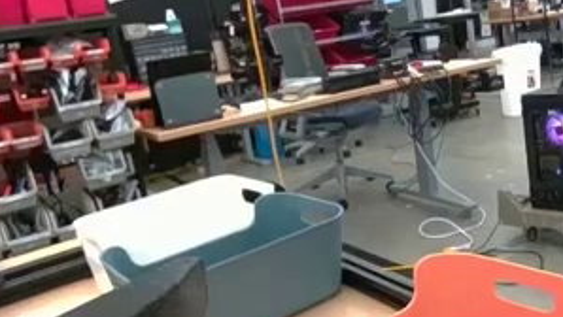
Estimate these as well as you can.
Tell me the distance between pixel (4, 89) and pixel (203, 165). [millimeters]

About 811 mm

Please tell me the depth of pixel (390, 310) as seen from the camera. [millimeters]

About 518 mm

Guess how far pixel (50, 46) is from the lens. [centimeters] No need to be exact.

About 207 cm

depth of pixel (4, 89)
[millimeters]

About 2105 mm

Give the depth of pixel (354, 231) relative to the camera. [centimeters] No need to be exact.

About 296 cm

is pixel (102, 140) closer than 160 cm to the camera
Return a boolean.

False

